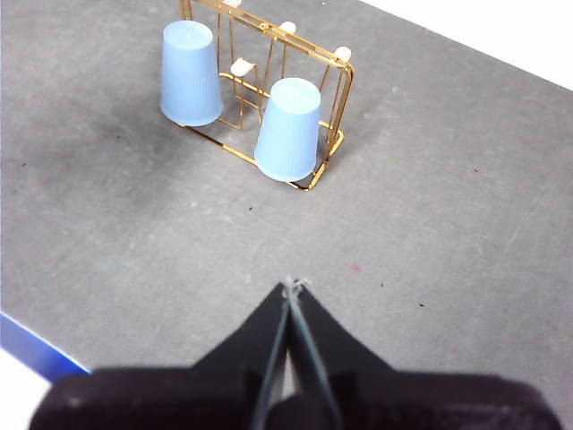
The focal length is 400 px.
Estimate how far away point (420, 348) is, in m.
0.47
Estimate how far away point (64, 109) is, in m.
0.57
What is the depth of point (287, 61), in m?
0.68
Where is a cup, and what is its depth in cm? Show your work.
Pixel: (192, 102)
Opposite edges: (191, 21), (191, 124)
Apparent span = 124 - 21 = 103 px
True span ≈ 12.2 cm
Depth = focal length · true span / apparent span = 400 · 12.2 / 103 = 47.4 cm
